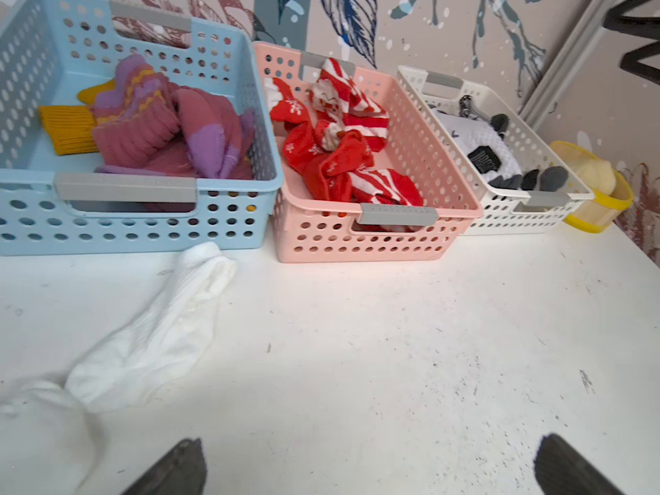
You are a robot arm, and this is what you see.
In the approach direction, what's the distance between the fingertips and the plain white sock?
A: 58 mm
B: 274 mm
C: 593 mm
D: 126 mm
D
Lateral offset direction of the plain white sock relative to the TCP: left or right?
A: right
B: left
B
